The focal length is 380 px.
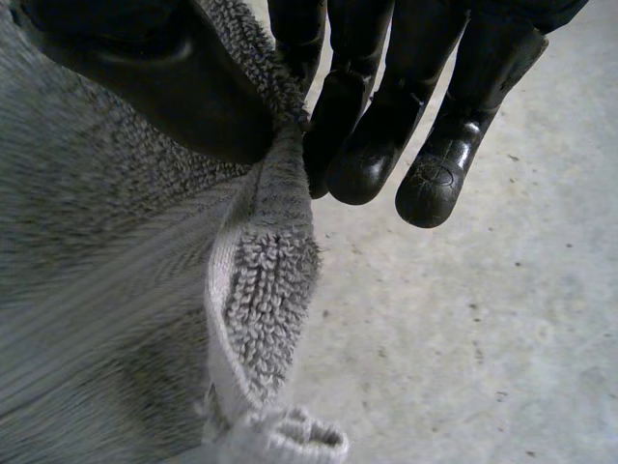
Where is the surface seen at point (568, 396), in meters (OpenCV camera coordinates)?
(0.428, 0.274, 0.614)

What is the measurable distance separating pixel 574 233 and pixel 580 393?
0.898 feet

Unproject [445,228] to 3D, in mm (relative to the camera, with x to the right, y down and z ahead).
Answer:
(234, 0, 634)

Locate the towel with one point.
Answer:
[107,272]

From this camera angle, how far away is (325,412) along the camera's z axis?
0.54 metres

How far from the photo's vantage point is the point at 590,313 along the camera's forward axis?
65.7 centimetres

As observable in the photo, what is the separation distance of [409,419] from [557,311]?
0.32m

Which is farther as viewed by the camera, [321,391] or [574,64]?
[574,64]

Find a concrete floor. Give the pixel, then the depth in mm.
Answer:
[483, 320], 614 mm

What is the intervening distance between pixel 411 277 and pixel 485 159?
0.878 feet

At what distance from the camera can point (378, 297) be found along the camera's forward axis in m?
0.59

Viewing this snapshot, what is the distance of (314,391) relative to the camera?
21.23 inches

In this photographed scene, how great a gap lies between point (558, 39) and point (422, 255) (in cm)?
57.3

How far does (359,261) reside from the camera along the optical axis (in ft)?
1.94

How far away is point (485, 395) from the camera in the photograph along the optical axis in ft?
1.93

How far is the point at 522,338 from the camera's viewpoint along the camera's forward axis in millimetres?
621

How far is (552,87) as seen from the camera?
749 mm
